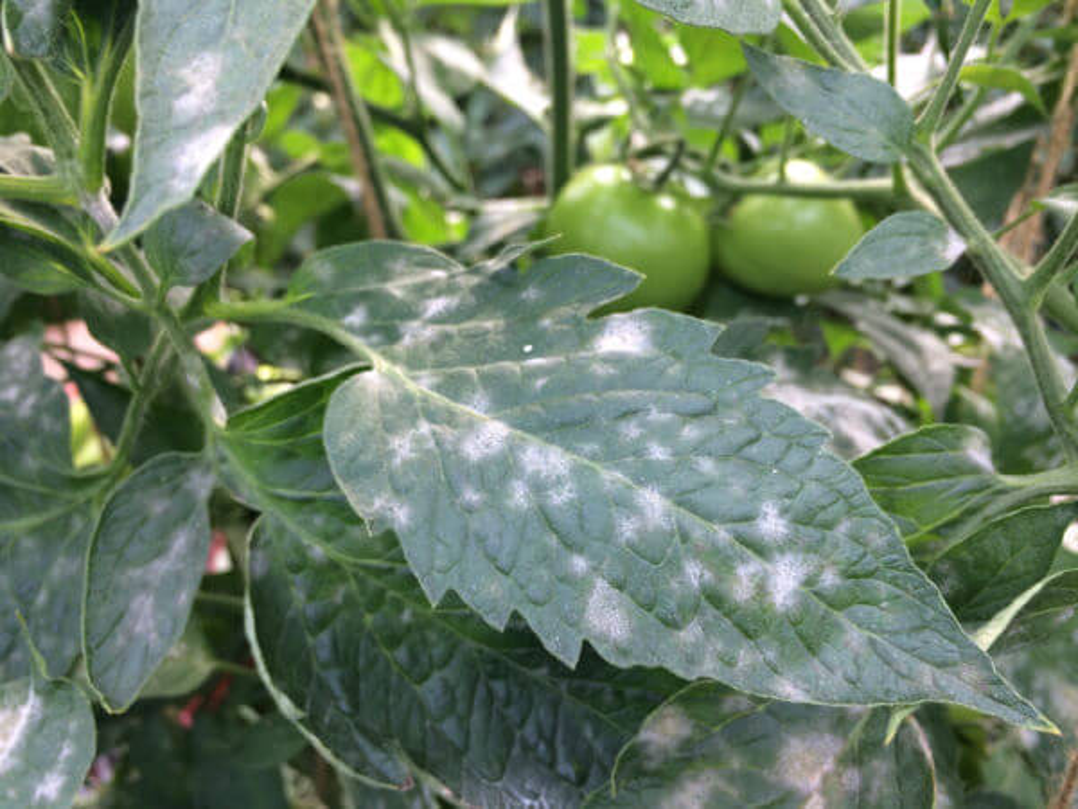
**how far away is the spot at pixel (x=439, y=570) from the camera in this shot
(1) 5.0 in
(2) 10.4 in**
2

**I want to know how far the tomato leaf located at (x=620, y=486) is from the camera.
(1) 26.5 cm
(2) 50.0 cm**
1

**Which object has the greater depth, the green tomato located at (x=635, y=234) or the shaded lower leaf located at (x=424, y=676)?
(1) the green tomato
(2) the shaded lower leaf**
1

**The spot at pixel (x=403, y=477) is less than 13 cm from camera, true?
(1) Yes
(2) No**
2

